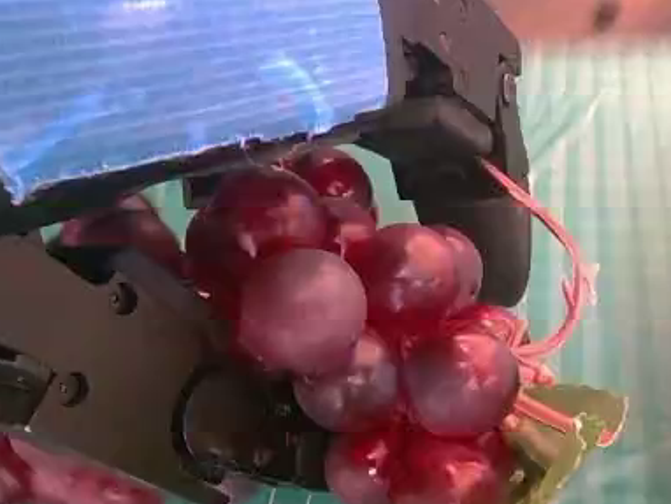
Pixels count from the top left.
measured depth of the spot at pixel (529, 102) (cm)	28.5
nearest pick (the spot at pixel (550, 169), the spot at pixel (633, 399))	spot at pixel (633, 399)
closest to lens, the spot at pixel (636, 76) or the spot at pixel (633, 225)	spot at pixel (633, 225)
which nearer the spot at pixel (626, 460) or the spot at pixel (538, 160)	spot at pixel (626, 460)
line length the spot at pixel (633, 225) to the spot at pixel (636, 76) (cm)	9.6
